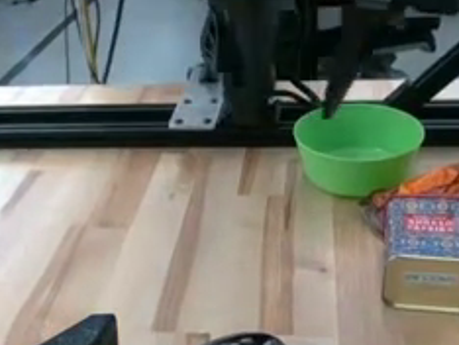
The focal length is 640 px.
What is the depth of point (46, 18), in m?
4.327
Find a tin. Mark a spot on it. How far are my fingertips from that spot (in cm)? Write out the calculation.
Where the fingertips would meet: at (296, 338), depth ≈ 11.0 cm
Tin: at (434, 271), depth ≈ 42.8 cm
Ahead = object depth − fingertip depth = 42.8 − 11.0 = 31.8 cm
Right of the fingertips ≈ 12.3 cm
Down from the fingertips ≈ 1.1 cm
Distance = √(ahead² + right² + down²) = √(31.8² + 12.3² + 1.1²) = 34.1 cm
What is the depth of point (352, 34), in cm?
39.6
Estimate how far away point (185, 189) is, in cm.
60.7
